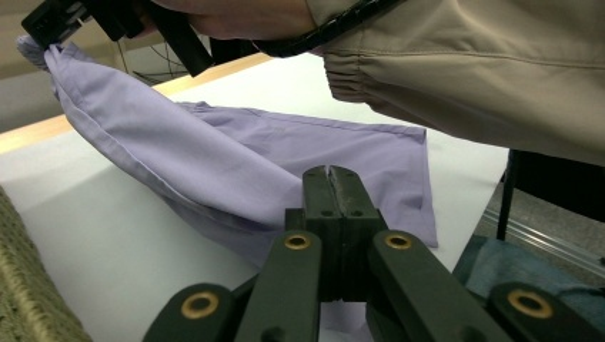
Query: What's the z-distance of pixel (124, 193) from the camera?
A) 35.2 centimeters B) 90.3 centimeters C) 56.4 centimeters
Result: A)
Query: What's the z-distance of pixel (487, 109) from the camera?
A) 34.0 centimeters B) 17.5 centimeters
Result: B)
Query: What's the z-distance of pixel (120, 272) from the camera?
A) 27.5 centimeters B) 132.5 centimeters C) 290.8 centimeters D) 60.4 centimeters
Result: A)
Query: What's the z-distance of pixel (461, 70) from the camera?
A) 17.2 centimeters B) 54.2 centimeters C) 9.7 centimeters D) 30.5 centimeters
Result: A)
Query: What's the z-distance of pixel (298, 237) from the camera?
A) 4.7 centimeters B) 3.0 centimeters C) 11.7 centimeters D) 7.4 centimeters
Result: D)
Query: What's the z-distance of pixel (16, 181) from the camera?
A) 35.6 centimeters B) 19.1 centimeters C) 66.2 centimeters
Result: A)
